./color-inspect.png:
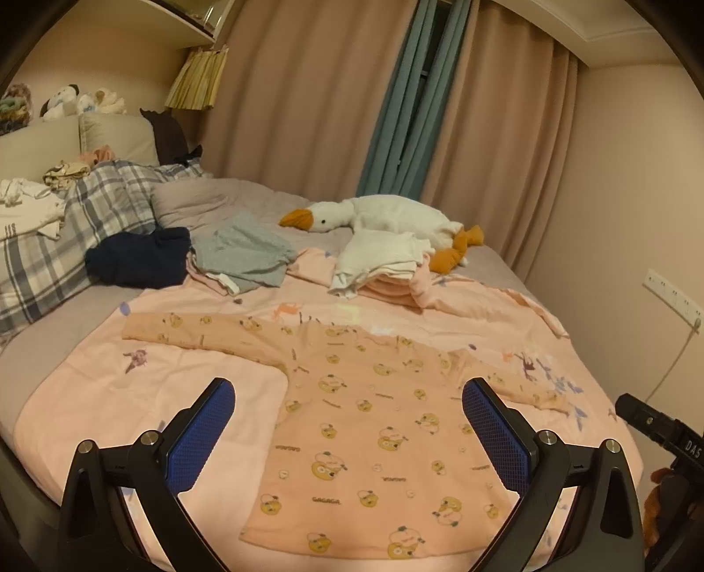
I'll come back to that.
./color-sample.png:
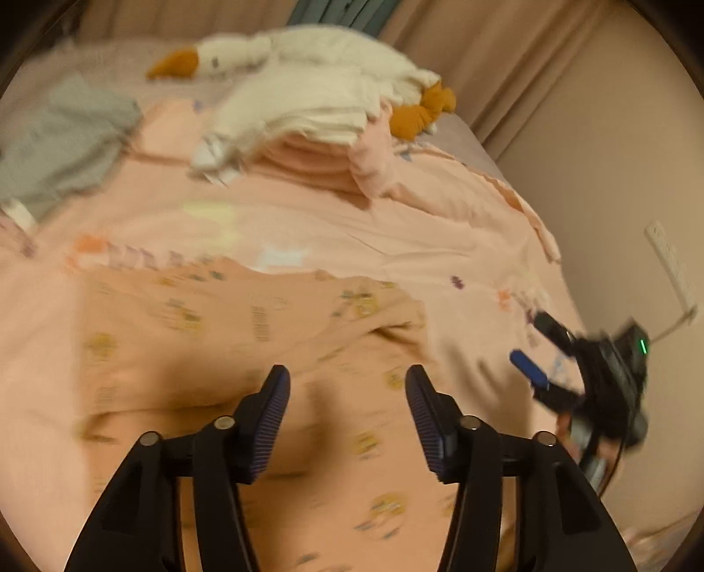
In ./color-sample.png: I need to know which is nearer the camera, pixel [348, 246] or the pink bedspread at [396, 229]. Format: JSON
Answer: {"value": "pixel [348, 246]"}
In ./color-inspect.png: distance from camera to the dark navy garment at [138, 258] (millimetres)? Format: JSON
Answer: {"value_mm": 522}
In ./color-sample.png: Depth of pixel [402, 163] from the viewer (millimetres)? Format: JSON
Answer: {"value_mm": 453}
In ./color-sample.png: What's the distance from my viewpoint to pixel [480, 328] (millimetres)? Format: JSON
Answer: {"value_mm": 364}
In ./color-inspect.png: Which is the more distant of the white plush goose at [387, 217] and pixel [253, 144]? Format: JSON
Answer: {"value": "pixel [253, 144]"}
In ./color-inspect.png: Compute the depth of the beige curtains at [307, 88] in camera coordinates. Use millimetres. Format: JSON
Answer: {"value_mm": 1192}
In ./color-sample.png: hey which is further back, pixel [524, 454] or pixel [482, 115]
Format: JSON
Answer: {"value": "pixel [482, 115]"}
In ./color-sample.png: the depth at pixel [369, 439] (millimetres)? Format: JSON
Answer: {"value_mm": 221}
